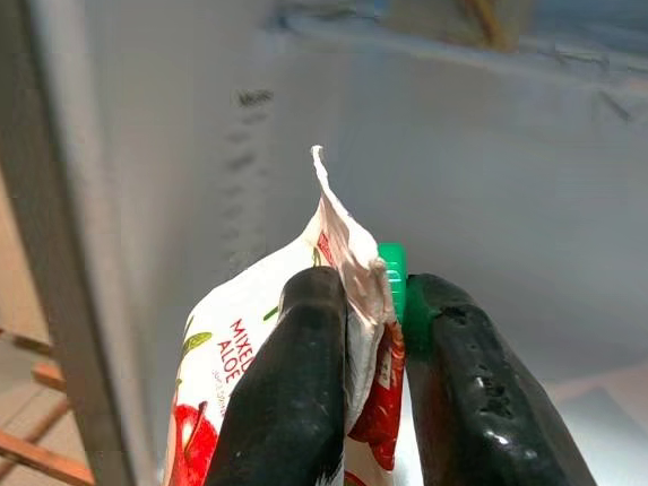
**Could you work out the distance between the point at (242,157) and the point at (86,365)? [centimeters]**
~12.8 cm

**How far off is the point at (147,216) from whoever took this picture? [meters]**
~0.183 m

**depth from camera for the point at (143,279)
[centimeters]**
~19.2 cm

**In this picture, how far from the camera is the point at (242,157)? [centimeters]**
~25.6 cm

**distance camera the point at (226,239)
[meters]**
~0.266 m

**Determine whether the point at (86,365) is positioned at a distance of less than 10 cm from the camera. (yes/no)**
no

